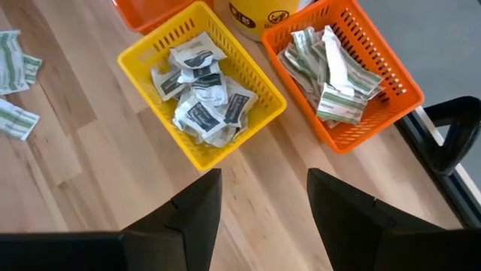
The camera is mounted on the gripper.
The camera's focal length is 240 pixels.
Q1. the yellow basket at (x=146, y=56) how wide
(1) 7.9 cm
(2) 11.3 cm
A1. 2

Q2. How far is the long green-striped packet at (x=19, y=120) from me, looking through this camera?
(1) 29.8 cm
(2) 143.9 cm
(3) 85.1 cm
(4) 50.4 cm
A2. 1

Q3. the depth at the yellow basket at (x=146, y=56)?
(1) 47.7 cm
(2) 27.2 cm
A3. 2

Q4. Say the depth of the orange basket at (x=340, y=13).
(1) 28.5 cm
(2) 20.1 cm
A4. 1

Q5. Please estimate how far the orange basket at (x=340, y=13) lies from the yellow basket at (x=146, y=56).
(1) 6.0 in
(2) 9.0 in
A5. 2

